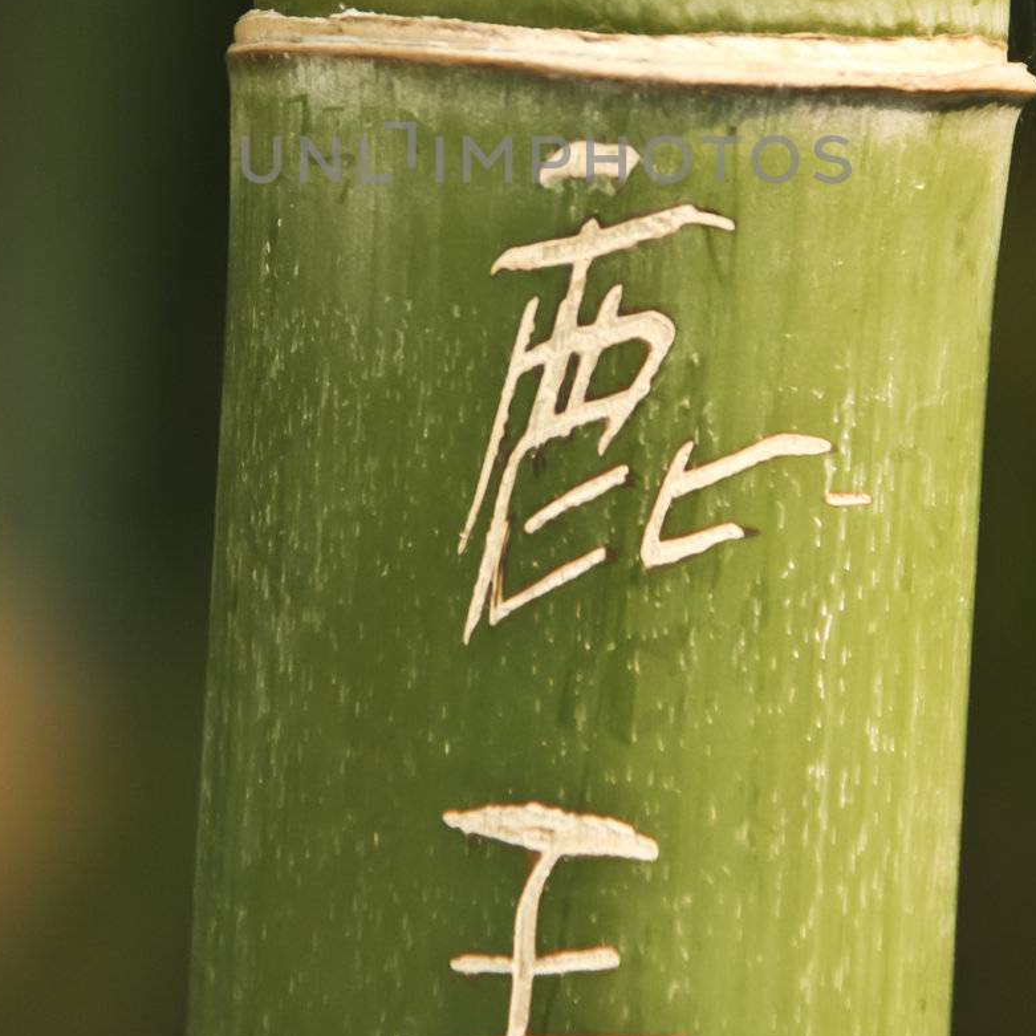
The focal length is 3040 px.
Operator: Need depth of the spot at x=112, y=304 from the camera. Answer in inches. Tell me briefly.
Robot: About 19.5 in from the camera.
Operator: From where this photo was taken, how far away is the bamboo internode segment at x=657, y=57 (inches)? Answer in a sentence.
Robot: The bamboo internode segment at x=657, y=57 sits about 14.8 in away.
Operator: camera to the spot at x=471, y=674 longer than camera to the spot at x=29, y=831? Reply YES or NO.
Robot: NO
Operator: I want to know how far the spot at x=29, y=831 is from the bamboo internode segment at x=657, y=57. Answer in inches. Tell me briefly.
Robot: Looks like 7.6 in.
Operator: Depth of the spot at x=645, y=894 from the viewer (inches)? Tell me briefly.
Robot: 15.1 in from the camera.
